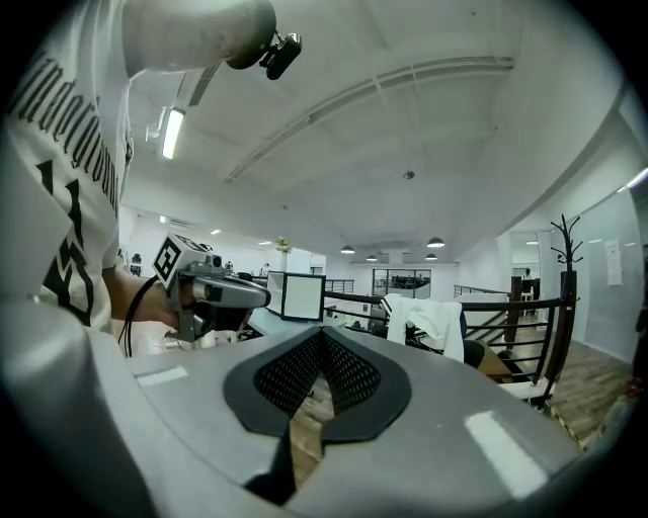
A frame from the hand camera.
Relative to pixel x=401, y=336, how far back does pixel x=311, y=221 sit?
1. 549cm 2. 1052cm 3. 150cm 4. 287cm
-> 1.
Estimate depth: pixel x=393, y=126.
1. 206cm 2. 419cm 3. 50cm 4. 101cm
-> 1.
Give the depth of pixel x=238, y=226 relative to the camera.
1. 1326cm 2. 793cm 3. 474cm
-> 3.
So how far away from us is pixel x=375, y=122 in this picture?
1. 130cm 2. 205cm
-> 2.
How far is pixel x=311, y=221 to pixel x=401, y=336?
1. 1027cm 2. 581cm
-> 2.
